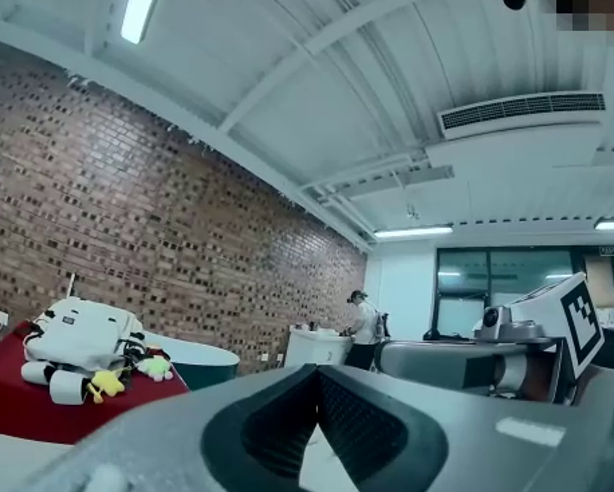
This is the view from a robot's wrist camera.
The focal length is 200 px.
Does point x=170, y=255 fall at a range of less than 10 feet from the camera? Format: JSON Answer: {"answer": true}
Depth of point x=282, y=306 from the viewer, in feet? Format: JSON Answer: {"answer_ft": 8.0}
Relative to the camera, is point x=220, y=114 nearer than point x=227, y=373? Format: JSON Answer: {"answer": false}
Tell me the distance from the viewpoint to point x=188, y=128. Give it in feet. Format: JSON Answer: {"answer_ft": 5.7}
